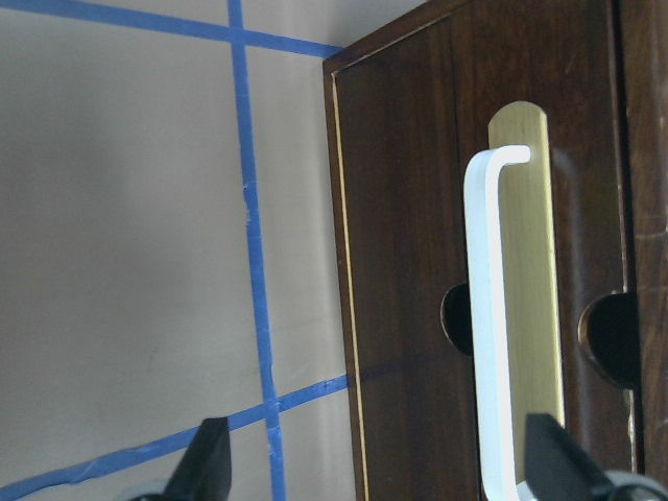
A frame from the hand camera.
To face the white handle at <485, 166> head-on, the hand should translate 2.0 inches to the right and 3.5 inches up.
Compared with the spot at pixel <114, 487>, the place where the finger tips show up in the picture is higher.
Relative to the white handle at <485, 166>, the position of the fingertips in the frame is lower.
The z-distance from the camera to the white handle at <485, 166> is 8.0 inches.
